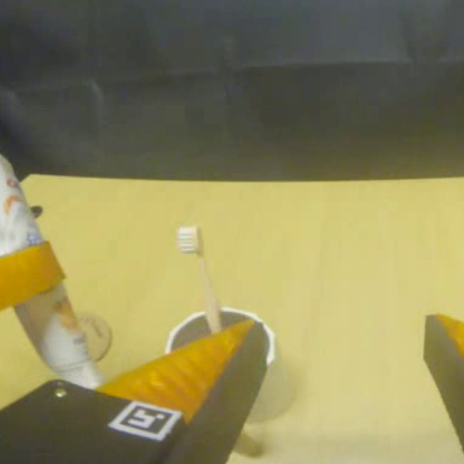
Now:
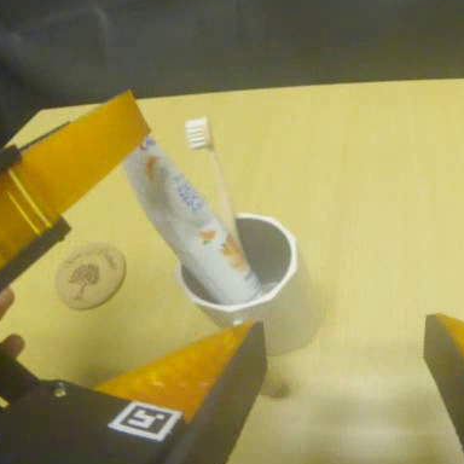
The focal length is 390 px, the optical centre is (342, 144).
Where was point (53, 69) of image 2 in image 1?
[47, 136]
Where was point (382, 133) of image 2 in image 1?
[358, 232]
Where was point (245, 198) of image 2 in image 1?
[228, 294]
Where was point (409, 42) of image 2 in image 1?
[388, 141]
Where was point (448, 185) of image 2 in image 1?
[418, 284]
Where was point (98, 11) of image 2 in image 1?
[93, 85]
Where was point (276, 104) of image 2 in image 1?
[258, 197]
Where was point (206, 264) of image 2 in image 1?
hidden
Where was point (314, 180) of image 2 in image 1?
[292, 276]
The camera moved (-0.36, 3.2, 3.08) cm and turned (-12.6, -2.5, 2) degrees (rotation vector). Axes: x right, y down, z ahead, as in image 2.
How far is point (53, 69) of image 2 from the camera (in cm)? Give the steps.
Same point in image 1: (47, 136)
Lens distortion: too large to triangulate
Depth ≈ 69.2 cm
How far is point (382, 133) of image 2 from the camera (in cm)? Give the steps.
Same point in image 1: (358, 232)
Lens distortion: too large to triangulate
Depth ≈ 47.4 cm
